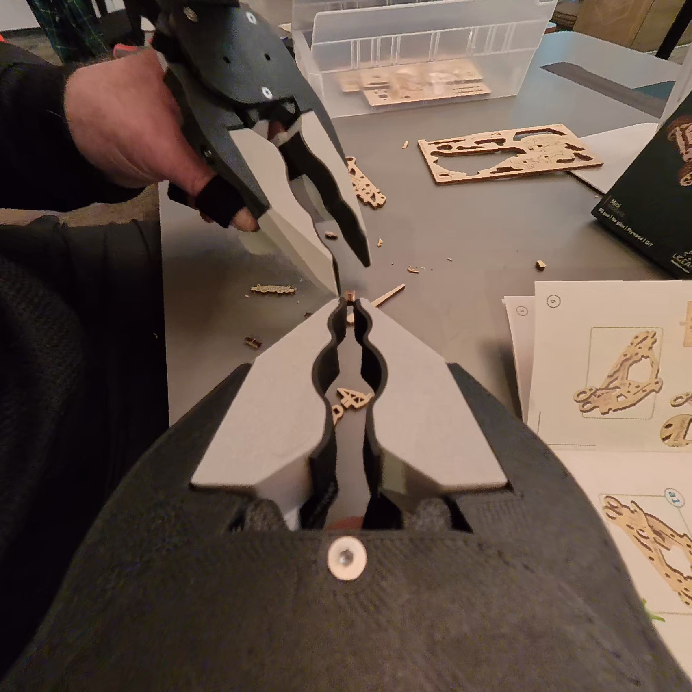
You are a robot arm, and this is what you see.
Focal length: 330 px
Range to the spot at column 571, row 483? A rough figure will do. About 6 cm
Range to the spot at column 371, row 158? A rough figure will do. About 35 cm
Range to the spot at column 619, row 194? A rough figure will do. About 25 cm
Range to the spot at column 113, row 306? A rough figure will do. About 25 cm
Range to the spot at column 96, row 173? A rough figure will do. About 21 cm
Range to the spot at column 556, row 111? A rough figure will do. About 40 cm
